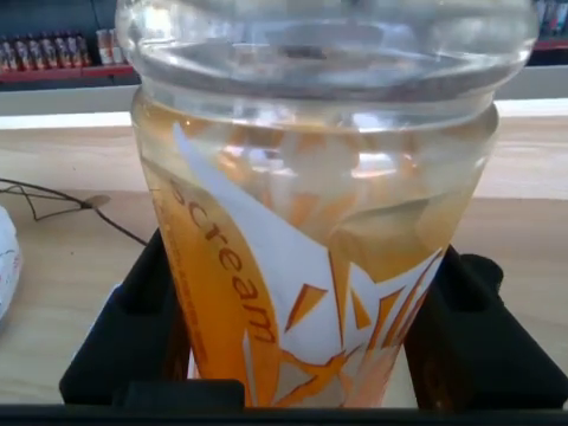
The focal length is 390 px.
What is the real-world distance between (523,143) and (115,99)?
530 millimetres

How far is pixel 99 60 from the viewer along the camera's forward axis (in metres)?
1.85

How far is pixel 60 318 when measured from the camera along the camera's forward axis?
0.41 metres

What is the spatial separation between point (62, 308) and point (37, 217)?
252mm

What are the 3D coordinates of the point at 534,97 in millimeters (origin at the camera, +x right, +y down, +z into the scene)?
(249, -115, 395)

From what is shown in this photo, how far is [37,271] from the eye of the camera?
488 mm

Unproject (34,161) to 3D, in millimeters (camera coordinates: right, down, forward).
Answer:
(-434, -90, 651)

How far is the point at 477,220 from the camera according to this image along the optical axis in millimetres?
516

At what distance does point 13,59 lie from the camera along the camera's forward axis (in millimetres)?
1731

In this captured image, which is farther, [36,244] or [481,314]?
[36,244]

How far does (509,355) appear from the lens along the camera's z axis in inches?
2.82

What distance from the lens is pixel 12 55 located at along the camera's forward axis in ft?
5.64

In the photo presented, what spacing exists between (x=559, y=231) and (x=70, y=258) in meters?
0.63

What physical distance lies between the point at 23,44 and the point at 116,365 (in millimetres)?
2160

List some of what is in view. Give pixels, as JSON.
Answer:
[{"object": "bottle", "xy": [314, 237]}]

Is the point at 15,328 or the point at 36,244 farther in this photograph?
the point at 36,244

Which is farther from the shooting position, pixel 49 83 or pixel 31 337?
pixel 49 83

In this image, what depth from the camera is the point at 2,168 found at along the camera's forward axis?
67.0cm
